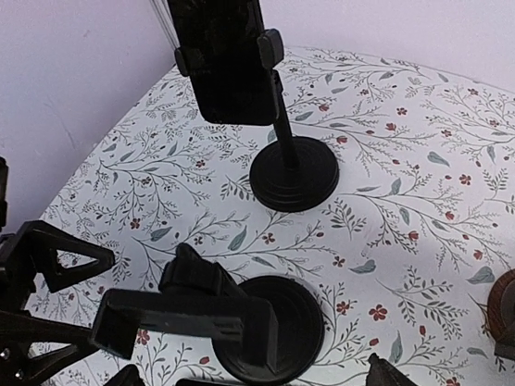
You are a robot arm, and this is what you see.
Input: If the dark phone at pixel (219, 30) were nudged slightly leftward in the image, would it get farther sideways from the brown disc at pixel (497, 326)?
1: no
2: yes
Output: 2
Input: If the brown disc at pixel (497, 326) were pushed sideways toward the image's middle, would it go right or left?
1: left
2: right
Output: 1
